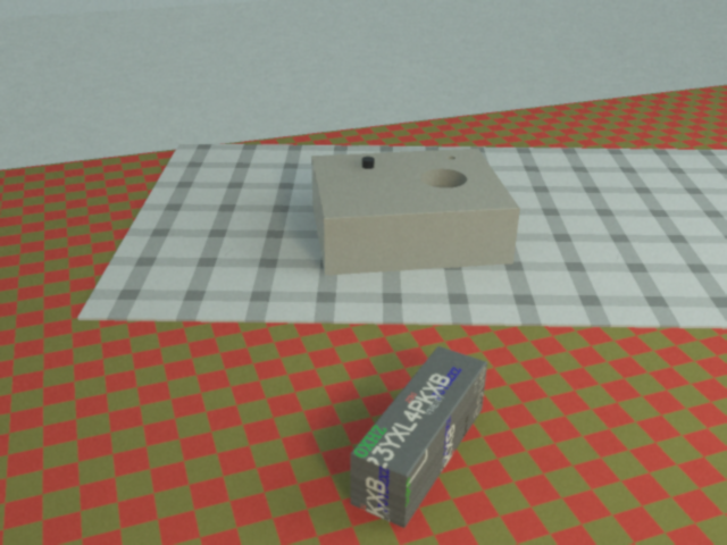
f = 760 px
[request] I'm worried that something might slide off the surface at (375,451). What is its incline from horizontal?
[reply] 0°.
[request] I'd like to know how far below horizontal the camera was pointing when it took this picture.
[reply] 31°.
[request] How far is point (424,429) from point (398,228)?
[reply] 8.4 inches.
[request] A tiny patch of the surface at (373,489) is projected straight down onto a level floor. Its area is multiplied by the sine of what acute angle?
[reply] 0°.
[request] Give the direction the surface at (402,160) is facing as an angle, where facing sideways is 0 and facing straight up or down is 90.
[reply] 90°.
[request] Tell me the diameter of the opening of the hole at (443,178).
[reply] 1.5 inches.
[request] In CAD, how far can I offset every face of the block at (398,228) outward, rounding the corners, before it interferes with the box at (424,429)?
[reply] 5.6 inches.
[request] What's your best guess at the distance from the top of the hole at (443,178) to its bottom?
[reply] 0.6 inches.
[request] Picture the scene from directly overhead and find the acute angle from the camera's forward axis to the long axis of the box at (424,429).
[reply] 29°.
